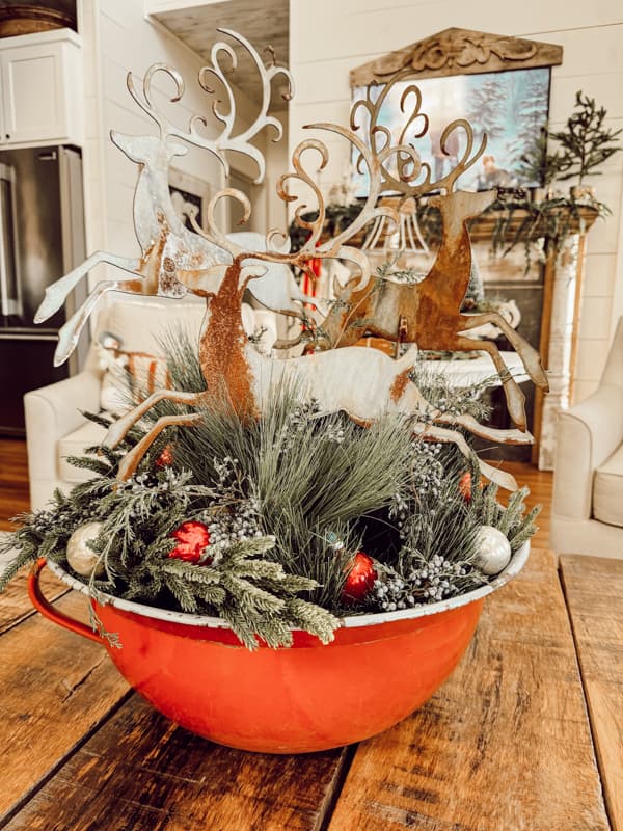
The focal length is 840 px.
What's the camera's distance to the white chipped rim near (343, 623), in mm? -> Somewhere near 667 mm.
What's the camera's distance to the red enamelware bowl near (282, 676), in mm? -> Somewhere near 708 mm.
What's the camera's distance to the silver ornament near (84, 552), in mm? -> Somewhere near 744 mm.
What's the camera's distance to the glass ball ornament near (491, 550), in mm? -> Somewhere near 772 mm.
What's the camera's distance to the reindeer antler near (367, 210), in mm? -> Somewhere near 860 mm.
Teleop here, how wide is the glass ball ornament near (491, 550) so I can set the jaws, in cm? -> About 4.4 cm, judging by the image.
